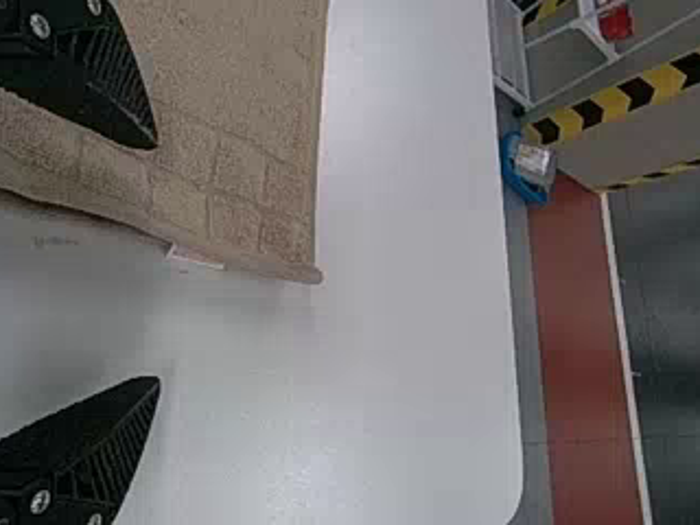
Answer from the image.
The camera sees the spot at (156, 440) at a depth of 19.4 centimetres.
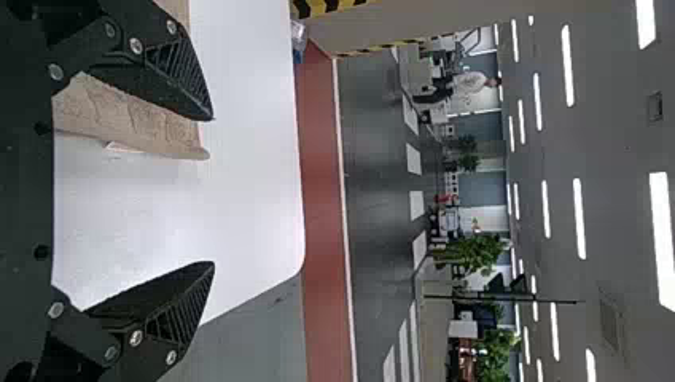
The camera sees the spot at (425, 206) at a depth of 872.9 centimetres.
